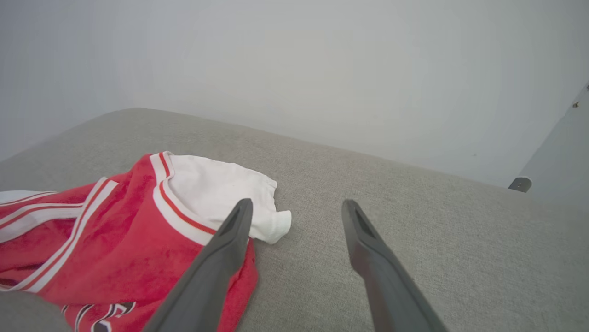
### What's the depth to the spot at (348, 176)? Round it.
32 cm.

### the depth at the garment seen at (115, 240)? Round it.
18 cm.

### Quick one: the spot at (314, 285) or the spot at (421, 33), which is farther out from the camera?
The spot at (421, 33).

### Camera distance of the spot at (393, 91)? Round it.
47 cm.

